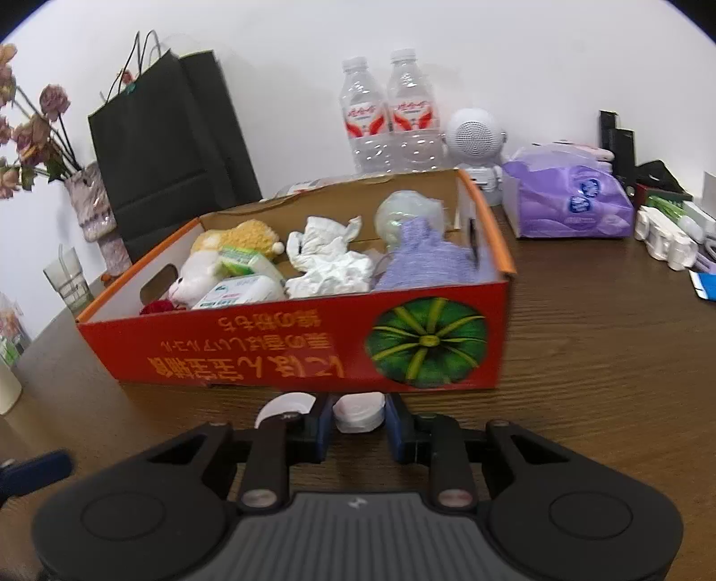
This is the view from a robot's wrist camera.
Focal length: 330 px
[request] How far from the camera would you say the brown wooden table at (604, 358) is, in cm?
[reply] About 16.4 centimetres
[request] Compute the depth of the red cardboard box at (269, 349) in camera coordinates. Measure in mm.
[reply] About 175 millimetres
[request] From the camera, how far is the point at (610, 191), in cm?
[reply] About 24.6 centimetres
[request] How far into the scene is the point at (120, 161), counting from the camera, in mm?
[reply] About 395 millimetres
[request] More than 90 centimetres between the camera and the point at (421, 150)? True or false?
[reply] False
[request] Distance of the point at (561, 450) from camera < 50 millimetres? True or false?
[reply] False
